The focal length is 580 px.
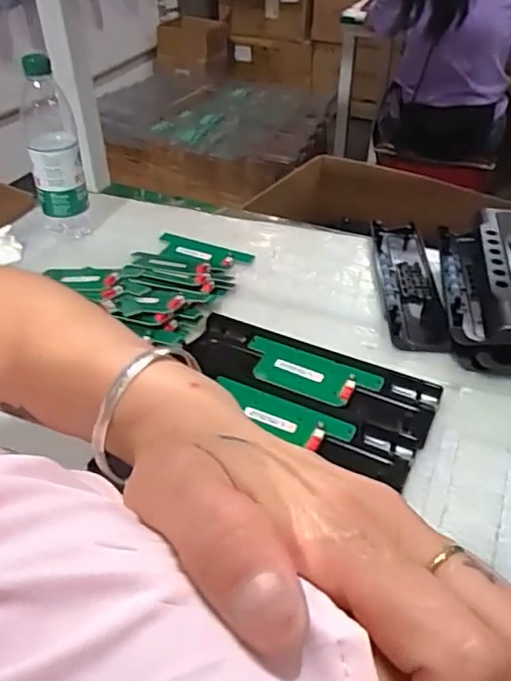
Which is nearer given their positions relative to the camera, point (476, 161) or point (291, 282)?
point (291, 282)

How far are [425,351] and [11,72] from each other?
2.195 m

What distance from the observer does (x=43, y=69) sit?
2.154 ft

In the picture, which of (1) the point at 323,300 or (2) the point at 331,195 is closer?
(1) the point at 323,300

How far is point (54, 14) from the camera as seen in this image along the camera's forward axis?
759 mm

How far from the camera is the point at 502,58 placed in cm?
150.1

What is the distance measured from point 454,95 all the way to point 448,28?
0.193 m

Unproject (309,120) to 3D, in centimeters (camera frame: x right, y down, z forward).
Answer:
(18.7, -76.1, 196.9)

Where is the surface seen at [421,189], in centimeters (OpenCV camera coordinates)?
(45.4, -41.5, 156.6)

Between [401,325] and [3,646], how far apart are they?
54.9cm

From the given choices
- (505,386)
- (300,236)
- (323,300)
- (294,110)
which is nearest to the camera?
(505,386)

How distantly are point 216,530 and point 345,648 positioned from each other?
0.111ft

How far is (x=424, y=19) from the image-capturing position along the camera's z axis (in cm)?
144.3

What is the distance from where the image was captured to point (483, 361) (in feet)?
1.755

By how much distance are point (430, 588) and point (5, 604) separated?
0.283 feet

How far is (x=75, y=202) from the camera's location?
0.748 metres

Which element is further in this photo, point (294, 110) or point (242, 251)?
point (294, 110)

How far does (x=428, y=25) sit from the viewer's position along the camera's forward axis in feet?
4.700

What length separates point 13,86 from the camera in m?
2.172

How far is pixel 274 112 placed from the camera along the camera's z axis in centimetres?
209.2

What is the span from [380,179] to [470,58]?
14.75 inches

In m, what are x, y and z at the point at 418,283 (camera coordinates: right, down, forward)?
(0.193, -0.068, 0.681)

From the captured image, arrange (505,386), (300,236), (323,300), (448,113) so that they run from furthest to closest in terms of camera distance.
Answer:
1. (448,113)
2. (300,236)
3. (323,300)
4. (505,386)
